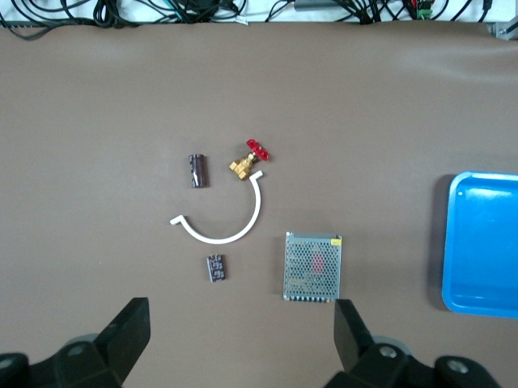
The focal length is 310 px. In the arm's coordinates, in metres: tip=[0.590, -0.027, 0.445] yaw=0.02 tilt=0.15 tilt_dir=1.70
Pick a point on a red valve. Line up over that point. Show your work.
Red valve: pixel (257, 149)
Spot straight below the gripper: (260, 242)
Error right in the image ≈ -0.003 m
Error up in the image ≈ 0.174 m
Image right, in the arm's axes = (cos(yaw), sin(yaw)) = (cos(0.02), sin(0.02)) = (1.000, 0.020)
Image up, in the arm's axes = (-sin(yaw), cos(yaw)) = (-0.020, 1.000)
Move = error right * image right + error up * image up = -0.003 * (1.000, 0.020) + 0.174 * (-0.020, 1.000) = (-0.006, 0.174) m
Goal = tip + move = (0.590, -0.027) + (-0.006, 0.174) = (0.584, 0.147) m
Length of the move = sqrt((-0.006)^2 + 0.174^2) = 0.174 m
Already lined up (within 0.02 m)? 0.174 >= 0.02, so no
